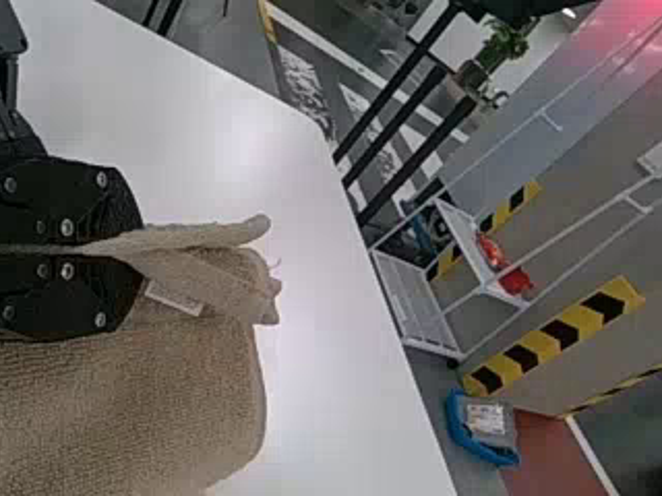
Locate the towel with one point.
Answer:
[108,397]

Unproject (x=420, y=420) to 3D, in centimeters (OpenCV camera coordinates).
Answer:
(8.4, 16.4, 43.4)

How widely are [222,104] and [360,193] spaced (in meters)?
2.230

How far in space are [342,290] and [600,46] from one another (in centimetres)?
221.5

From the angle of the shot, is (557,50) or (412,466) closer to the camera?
(412,466)

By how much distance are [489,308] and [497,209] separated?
516 millimetres

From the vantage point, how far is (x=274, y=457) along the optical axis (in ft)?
1.021

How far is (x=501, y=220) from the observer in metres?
2.245

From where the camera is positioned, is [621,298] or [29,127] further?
[621,298]

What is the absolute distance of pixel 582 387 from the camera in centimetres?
223.0

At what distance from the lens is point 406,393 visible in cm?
44.8

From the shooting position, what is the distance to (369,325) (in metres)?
0.486

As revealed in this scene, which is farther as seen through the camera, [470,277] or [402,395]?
[470,277]

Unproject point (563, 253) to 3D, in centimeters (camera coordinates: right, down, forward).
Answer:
(96.0, 2.1, 193.4)

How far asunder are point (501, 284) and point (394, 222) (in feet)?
3.354

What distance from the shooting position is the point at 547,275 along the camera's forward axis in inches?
77.19

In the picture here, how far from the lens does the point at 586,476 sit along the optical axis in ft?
7.617

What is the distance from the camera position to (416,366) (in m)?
1.996
